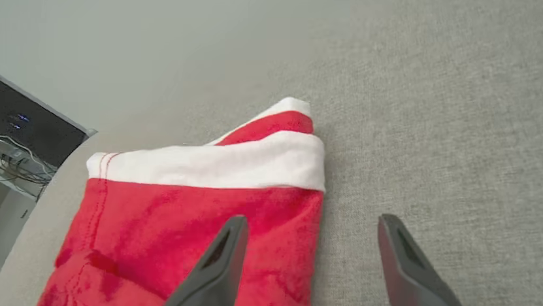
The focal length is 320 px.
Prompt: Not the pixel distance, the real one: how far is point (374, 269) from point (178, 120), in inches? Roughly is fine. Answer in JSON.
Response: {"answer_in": 11}

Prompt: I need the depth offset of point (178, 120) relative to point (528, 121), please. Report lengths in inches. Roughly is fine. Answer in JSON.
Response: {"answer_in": 9}

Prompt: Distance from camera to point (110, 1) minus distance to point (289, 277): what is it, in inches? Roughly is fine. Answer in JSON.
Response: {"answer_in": 20}

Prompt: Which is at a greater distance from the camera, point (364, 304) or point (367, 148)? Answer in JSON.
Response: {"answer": "point (367, 148)"}

